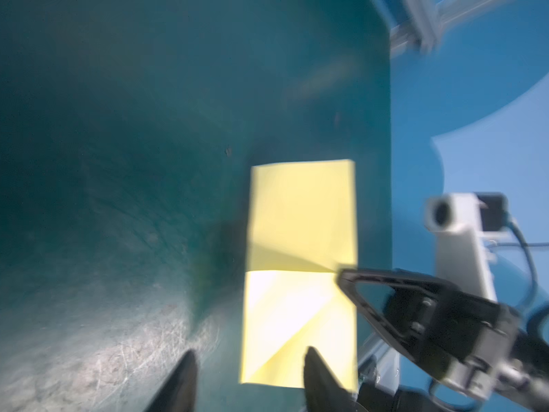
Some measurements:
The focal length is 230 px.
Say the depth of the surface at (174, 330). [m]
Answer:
Roughly 0.198 metres from the viewpoint.
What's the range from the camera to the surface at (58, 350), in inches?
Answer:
Looks like 5.4 inches.
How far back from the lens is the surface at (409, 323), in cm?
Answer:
I'd estimate 20.4 centimetres.
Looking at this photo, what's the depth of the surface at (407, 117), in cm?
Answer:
Somewhere near 62.5 centimetres.
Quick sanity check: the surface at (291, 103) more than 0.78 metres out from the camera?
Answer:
No.
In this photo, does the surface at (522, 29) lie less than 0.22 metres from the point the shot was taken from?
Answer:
No.
